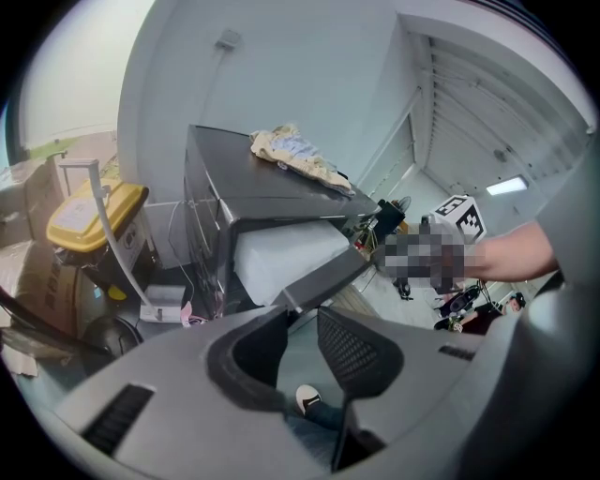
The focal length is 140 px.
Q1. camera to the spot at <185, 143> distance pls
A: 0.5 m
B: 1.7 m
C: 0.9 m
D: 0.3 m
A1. A

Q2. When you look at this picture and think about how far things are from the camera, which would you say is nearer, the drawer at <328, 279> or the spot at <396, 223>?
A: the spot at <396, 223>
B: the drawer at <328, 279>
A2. B

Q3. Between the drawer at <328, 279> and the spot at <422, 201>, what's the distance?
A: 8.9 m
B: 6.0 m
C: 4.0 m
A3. B

